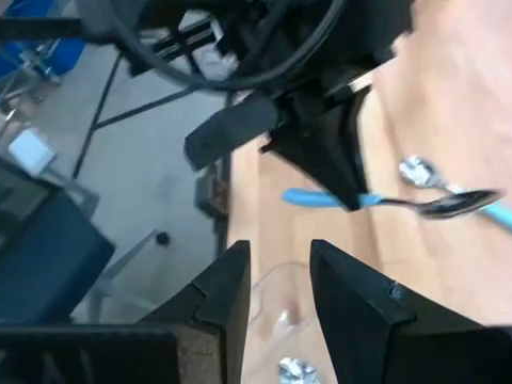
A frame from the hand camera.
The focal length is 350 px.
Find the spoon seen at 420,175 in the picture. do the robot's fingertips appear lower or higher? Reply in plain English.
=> The robot's fingertips are lower in the picture.
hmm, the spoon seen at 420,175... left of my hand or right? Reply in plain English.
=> Right.
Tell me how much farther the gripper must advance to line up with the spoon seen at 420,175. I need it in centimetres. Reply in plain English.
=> About 27.0 cm along the axis.
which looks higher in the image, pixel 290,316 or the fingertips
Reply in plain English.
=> The fingertips are higher in the image.
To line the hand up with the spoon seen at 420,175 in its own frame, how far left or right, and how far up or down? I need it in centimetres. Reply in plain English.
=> Move 18.3 cm right and 5.8 cm down.
